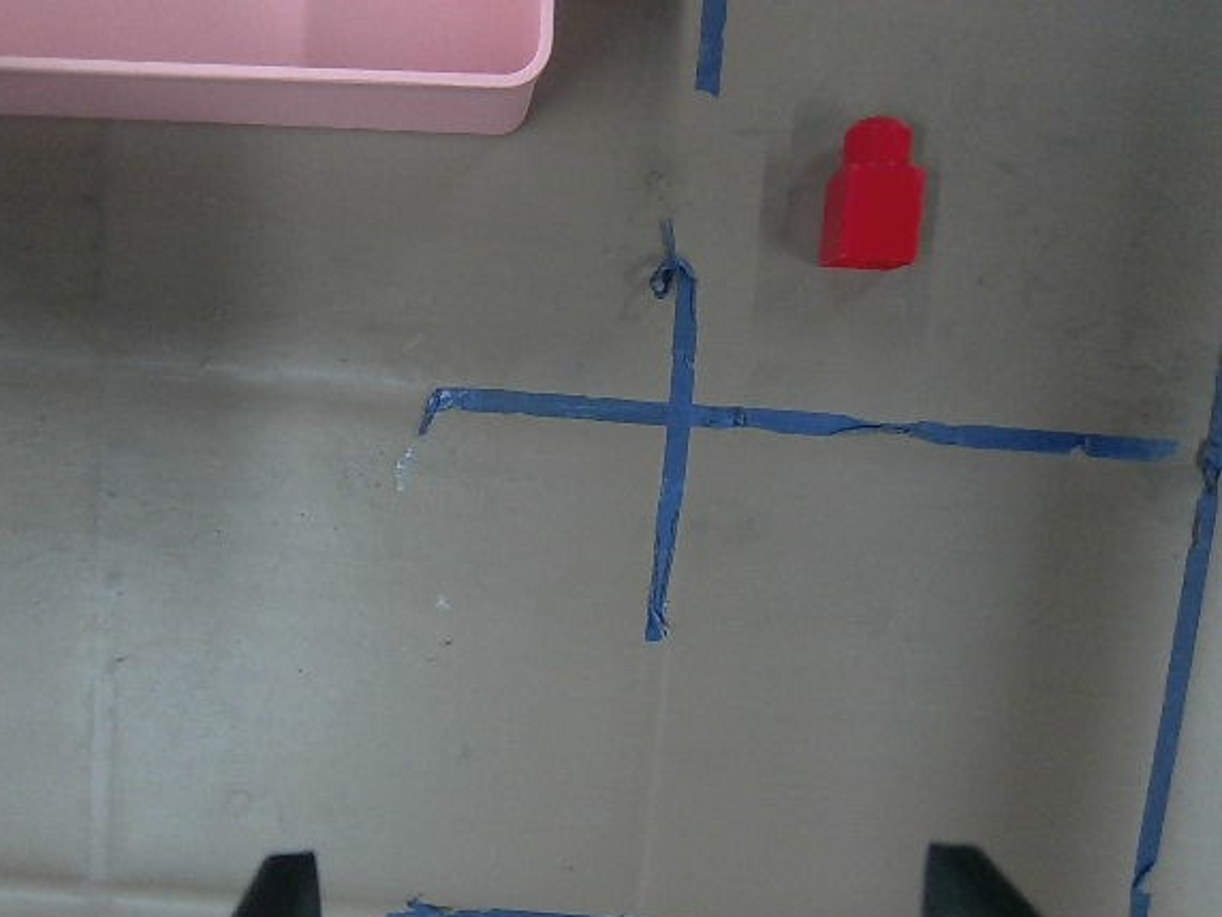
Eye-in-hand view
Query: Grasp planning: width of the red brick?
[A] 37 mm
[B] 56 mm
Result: [A]
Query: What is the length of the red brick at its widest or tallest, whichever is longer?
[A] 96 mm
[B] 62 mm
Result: [B]
